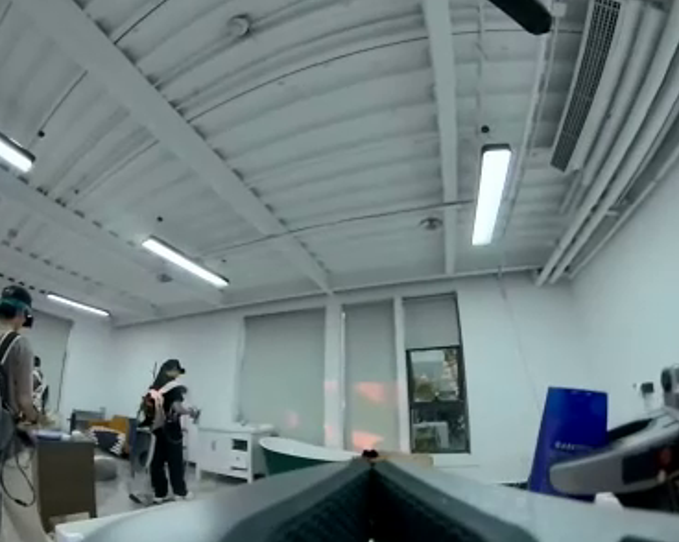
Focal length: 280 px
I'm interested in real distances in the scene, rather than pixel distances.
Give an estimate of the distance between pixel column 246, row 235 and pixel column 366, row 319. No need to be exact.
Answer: Close to 1.97 m.
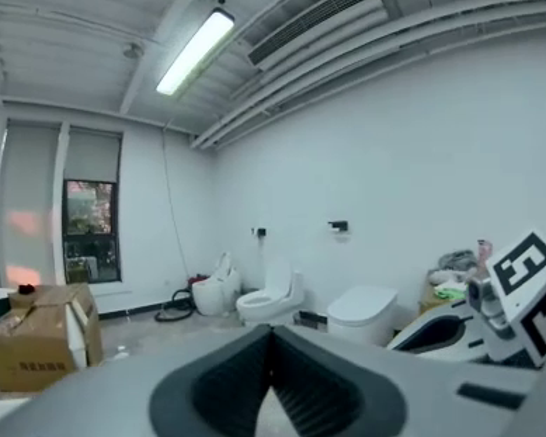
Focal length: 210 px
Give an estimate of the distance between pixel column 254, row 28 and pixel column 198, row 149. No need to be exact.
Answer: Close to 2.25 m.
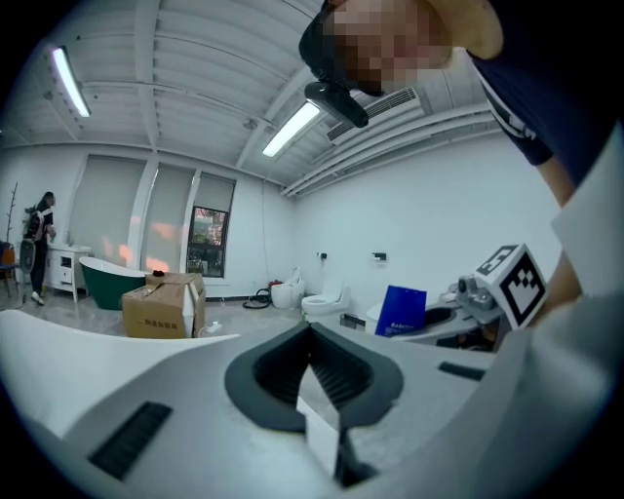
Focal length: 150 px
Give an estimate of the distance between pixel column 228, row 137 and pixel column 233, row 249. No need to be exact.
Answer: Close to 2.09 m.
